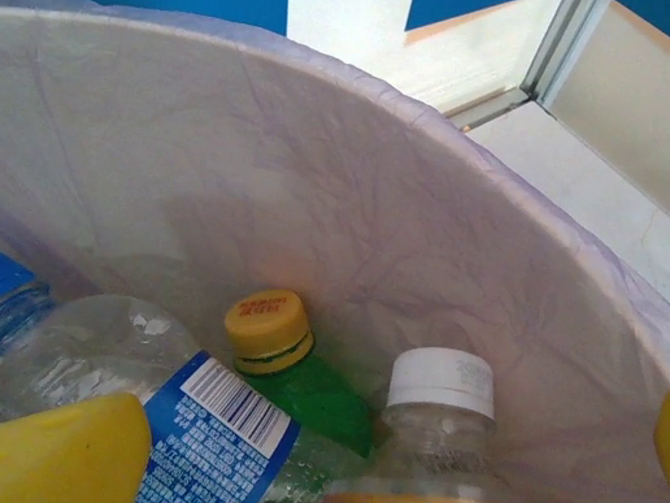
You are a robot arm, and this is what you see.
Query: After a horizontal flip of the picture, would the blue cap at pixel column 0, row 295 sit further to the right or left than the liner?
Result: right
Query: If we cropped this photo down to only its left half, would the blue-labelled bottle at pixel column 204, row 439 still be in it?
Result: yes
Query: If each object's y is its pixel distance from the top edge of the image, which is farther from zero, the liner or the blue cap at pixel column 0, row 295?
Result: the blue cap
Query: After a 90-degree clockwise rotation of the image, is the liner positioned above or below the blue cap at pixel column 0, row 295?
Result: below
